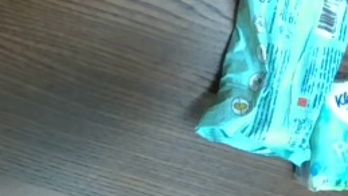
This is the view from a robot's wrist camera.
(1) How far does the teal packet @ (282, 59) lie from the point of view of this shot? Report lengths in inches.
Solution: 10.5 inches.
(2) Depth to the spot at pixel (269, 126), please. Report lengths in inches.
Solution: 10.5 inches.
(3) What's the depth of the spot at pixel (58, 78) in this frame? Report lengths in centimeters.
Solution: 28.9 centimeters.
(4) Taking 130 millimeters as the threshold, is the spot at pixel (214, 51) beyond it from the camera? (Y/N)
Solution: Y.
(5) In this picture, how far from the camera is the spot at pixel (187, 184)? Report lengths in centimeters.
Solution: 31.4 centimeters.
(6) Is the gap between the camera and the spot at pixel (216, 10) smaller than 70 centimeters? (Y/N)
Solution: Y.
